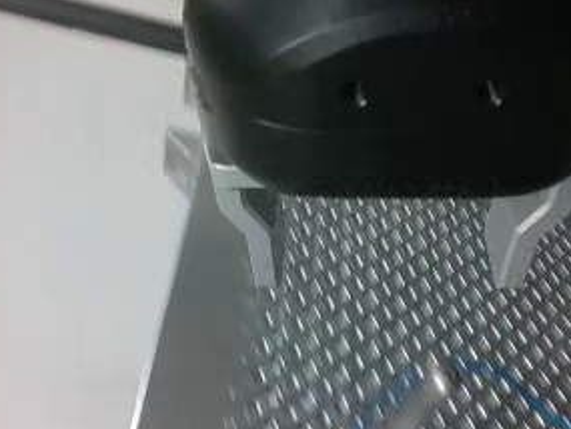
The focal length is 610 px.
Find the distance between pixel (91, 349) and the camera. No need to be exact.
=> 368mm
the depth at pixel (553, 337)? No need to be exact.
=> 420mm
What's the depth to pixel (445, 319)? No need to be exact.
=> 414mm
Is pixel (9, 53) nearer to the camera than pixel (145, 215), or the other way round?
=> Pixel (145, 215)
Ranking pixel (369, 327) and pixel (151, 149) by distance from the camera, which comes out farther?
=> Pixel (151, 149)
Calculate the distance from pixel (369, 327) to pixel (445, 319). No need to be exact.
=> 57mm
